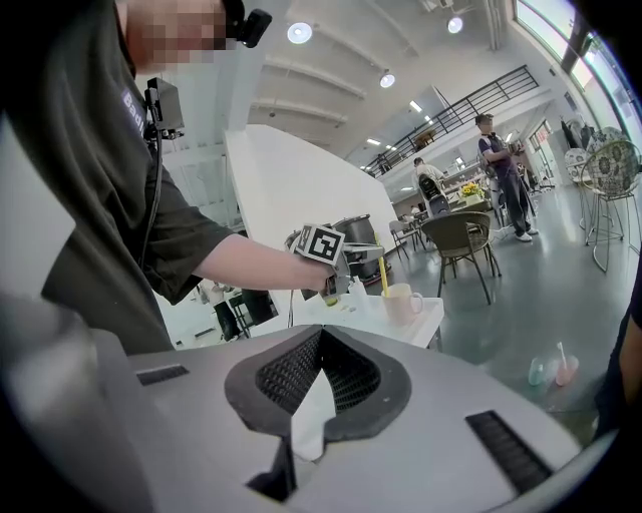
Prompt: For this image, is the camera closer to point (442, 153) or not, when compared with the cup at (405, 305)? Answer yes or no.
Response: No.

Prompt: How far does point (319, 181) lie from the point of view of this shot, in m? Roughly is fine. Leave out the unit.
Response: 2.78

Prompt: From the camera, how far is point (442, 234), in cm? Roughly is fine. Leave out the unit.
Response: 91

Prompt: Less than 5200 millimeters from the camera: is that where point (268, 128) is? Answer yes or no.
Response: Yes.

